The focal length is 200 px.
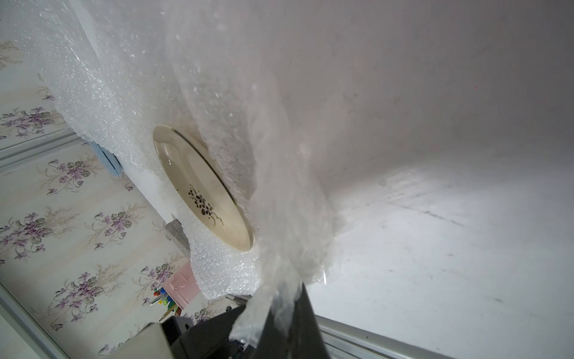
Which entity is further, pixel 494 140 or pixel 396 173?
pixel 396 173

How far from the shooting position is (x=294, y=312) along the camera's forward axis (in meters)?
0.075

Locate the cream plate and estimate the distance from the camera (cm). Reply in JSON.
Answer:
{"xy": [186, 174], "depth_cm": 24.9}

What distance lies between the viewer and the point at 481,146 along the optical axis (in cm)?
6.8

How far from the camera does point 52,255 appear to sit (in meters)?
0.609

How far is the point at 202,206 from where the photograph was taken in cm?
26.8

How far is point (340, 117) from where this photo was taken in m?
0.092

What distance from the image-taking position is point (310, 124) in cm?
10.4

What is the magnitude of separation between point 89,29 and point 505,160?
0.320 meters

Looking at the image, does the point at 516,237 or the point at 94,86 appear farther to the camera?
the point at 94,86

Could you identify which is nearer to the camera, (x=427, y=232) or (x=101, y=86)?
(x=427, y=232)

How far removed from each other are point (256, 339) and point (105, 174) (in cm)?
90.2

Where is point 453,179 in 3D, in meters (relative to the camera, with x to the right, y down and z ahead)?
(0.064, 0.000, 0.078)

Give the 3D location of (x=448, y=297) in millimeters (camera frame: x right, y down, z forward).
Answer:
(89, 61, 112)

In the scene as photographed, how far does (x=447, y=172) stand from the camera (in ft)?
0.256

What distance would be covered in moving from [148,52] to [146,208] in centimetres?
76.8

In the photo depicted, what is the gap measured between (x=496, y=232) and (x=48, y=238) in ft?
3.235

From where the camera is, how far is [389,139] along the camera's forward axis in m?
0.084
